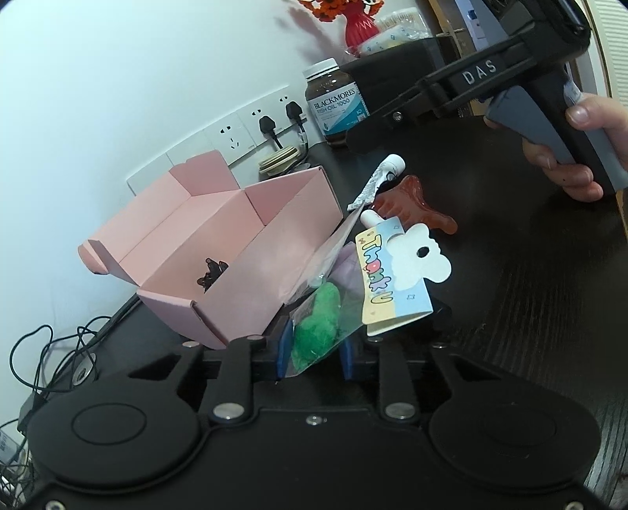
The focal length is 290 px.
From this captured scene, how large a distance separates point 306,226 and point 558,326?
20.2cm

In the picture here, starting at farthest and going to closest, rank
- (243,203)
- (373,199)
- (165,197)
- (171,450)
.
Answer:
(165,197), (243,203), (373,199), (171,450)

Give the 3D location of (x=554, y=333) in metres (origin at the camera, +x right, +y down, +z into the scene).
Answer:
(0.119, 0.039, 0.104)

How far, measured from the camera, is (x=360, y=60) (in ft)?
1.581

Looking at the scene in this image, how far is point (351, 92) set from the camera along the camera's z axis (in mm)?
464

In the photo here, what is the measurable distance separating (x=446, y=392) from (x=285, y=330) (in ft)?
0.238

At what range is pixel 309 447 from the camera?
0.049m

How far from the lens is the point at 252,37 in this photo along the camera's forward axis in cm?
53.0

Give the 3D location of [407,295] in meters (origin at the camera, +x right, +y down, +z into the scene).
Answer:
(0.041, 0.017, 0.122)

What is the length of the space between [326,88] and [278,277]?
0.396 meters

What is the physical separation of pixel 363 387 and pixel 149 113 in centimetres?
53.4

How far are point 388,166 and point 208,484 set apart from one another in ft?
1.014

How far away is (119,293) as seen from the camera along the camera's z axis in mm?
417

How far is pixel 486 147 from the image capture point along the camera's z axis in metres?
0.285

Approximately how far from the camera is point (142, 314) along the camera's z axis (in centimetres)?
34.0

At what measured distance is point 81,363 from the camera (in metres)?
0.305

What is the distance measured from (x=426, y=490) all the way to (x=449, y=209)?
226mm

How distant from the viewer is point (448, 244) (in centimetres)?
19.3

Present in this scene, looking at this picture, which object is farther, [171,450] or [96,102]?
[96,102]

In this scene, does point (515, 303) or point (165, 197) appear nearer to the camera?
point (515, 303)

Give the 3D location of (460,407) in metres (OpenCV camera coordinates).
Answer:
(0.035, 0.036, 0.056)

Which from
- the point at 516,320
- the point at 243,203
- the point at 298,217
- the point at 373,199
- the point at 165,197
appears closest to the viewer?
the point at 516,320

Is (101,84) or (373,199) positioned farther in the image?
(101,84)
